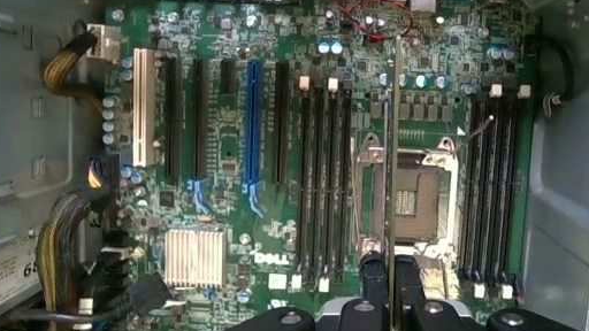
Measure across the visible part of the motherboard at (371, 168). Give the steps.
Real size ≈ 30.6 cm
Endpoints: (119, 183), (529, 159)
Size in pixels = √((529 - 119)² + (183 - 159)²) = 411 px
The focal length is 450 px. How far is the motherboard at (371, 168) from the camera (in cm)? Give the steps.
Depth = focal length · real size / size in pixels = 450 · 30.6 / 411 = 33.5 cm
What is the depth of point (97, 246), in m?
0.347
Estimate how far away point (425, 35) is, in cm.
33.2
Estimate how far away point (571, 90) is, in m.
0.284
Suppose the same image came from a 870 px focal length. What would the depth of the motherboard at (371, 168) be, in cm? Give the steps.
Depth = focal length · real size / size in pixels = 870 · 30.6 / 411 = 64.8 cm
